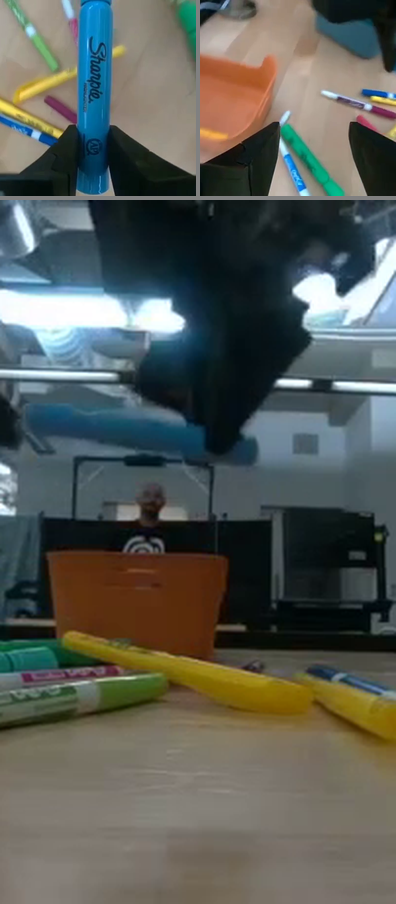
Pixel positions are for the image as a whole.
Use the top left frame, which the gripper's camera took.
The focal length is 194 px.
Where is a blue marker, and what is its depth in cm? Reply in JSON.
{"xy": [94, 77], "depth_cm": 9.4}
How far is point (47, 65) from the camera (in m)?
0.223
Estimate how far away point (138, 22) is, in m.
0.206
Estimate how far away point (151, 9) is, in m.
0.202
